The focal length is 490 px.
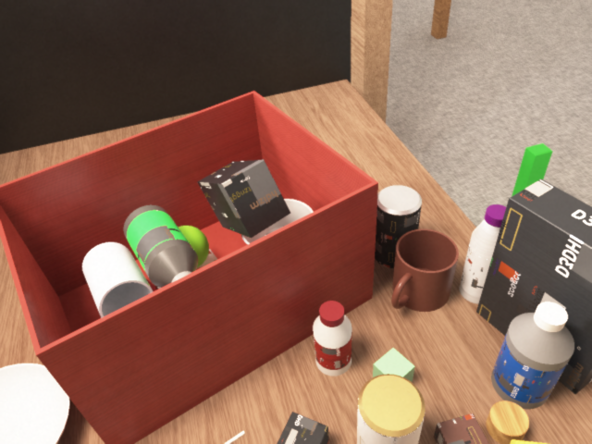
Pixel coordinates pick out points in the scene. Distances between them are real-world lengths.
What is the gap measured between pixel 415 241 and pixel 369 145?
0.356 meters

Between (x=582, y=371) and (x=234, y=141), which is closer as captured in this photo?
(x=582, y=371)

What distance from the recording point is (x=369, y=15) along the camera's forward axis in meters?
1.780

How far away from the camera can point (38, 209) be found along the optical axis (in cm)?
68.3

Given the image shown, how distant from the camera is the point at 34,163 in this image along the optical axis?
107.3 centimetres

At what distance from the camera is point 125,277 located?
0.609 meters

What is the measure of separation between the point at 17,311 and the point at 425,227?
67.3 cm

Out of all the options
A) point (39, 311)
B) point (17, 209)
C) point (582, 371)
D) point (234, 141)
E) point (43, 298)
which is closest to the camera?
point (39, 311)

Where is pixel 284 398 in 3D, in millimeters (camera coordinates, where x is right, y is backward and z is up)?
(-15, -630, -226)

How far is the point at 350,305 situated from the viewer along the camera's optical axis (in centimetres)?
71.2

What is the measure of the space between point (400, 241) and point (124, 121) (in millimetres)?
754

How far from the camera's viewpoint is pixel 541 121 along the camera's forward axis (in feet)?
8.456

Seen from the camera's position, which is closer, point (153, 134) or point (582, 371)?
point (582, 371)

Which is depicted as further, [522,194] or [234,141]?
[234,141]

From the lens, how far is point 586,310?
21.03 inches

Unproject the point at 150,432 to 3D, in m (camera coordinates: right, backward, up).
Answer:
(-0.180, -0.606, -0.259)

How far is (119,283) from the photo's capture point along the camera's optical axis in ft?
1.971

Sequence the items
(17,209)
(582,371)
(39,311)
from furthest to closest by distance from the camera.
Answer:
1. (17,209)
2. (582,371)
3. (39,311)

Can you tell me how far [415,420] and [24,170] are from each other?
3.138ft

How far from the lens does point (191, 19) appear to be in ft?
3.441

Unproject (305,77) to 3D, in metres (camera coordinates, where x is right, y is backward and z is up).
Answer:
(0.024, -1.215, 0.358)

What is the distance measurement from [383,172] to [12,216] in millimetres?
634

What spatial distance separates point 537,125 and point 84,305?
8.117 feet
